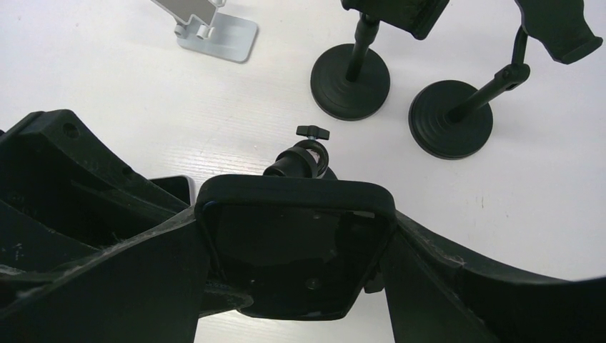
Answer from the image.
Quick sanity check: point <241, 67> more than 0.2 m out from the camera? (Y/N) Y
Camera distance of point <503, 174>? Its depth is about 42.0 cm.
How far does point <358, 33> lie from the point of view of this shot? I'd estimate 31.5 cm.
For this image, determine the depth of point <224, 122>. About 43.8 cm.
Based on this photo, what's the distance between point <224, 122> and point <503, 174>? Around 39.4 cm, point to point.
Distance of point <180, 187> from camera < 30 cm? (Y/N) N
